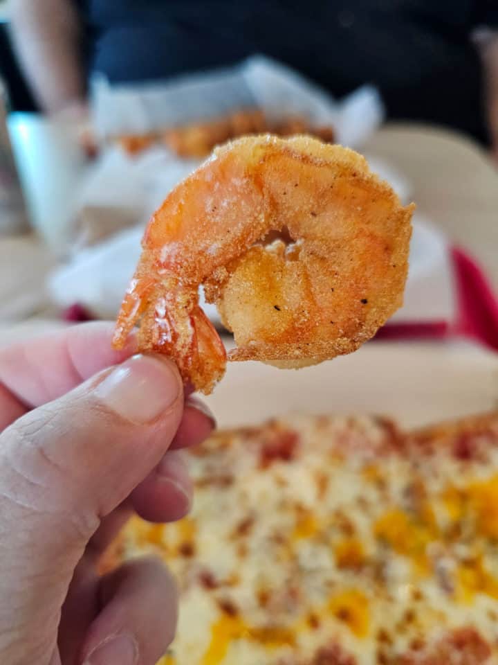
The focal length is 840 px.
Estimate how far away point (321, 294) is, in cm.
14.1
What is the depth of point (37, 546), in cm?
13.9
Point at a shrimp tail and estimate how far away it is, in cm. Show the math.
Location: (172, 329)
Edges: (129, 289), (222, 375)
Apparent size = √((222 − 129)² + (375 − 289)²) = 127 px
Physical size ≈ 2.3 cm
Distance from the camera = focal length × physical size / apparent size = 840 × 2.3 / 127 = 15.2 cm
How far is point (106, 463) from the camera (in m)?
0.145
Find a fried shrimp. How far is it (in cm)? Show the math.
Location: (263, 274)
Edges: (118, 320), (413, 206)
Apparent size = √((413 − 118)² + (320 − 206)²) = 316 px
Physical size ≈ 5.4 cm
Distance from the camera = focal length × physical size / apparent size = 840 × 5.4 / 316 = 14.4 cm
